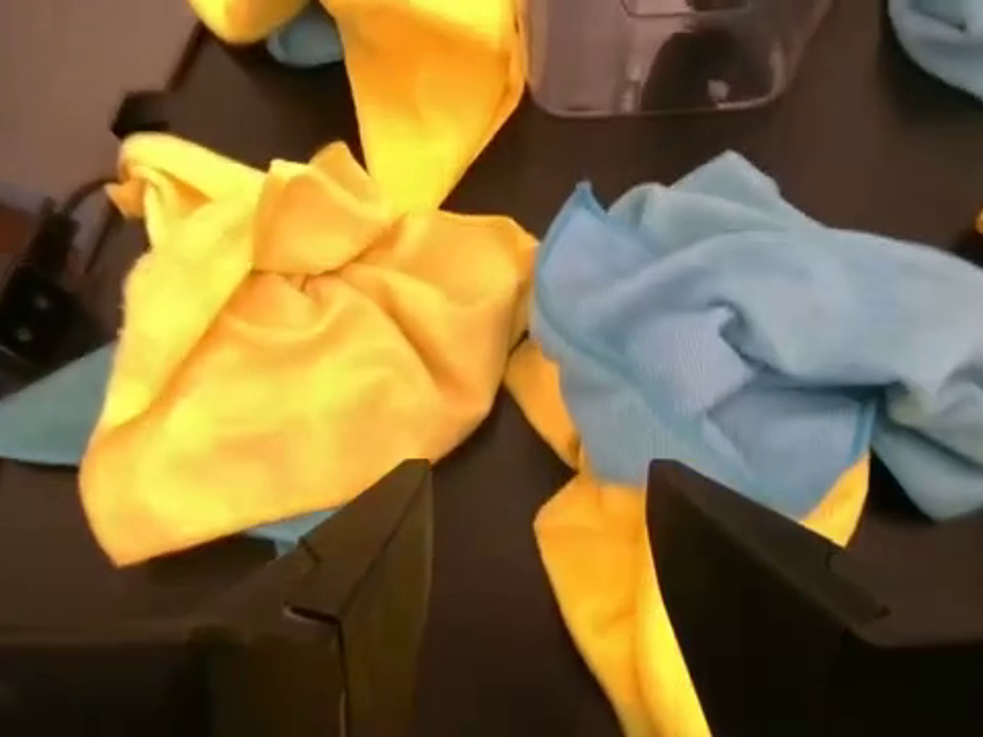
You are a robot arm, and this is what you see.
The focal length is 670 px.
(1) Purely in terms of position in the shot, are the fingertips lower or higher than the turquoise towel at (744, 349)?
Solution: The fingertips are lower in the shot.
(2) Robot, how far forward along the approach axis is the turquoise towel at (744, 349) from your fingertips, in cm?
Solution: It's 14.5 cm.
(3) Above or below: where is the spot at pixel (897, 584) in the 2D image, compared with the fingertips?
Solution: The spot at pixel (897, 584) appears below the fingertips in the 2D image.
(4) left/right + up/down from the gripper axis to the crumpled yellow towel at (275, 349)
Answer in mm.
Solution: Move 98 mm to the left and 34 mm down.
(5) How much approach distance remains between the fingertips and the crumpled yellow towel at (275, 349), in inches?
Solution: Roughly 6.8 in.
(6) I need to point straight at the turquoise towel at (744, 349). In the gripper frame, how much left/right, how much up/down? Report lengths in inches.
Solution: The in-plane displacement from the gripper axis to the turquoise towel at (744, 349) amounts to 3.5 in to the right and 1.0 in down.
